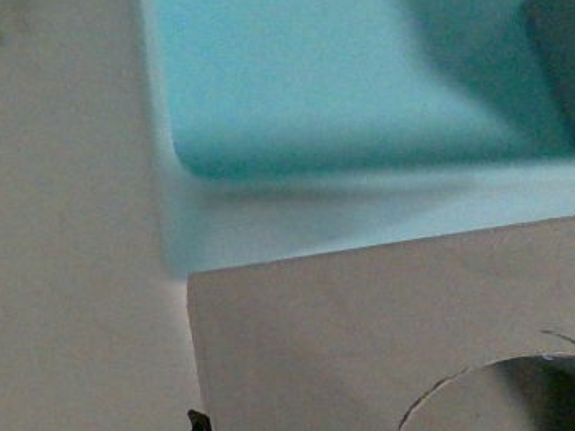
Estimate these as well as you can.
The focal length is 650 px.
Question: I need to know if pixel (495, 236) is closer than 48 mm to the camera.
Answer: nope

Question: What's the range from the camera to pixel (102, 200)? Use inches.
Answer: 10.0 in

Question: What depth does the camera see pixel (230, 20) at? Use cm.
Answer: 30.0 cm

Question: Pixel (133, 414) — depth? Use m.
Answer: 0.223 m

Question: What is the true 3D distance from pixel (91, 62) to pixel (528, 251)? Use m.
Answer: 0.226 m

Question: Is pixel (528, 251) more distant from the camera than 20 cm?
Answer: nope

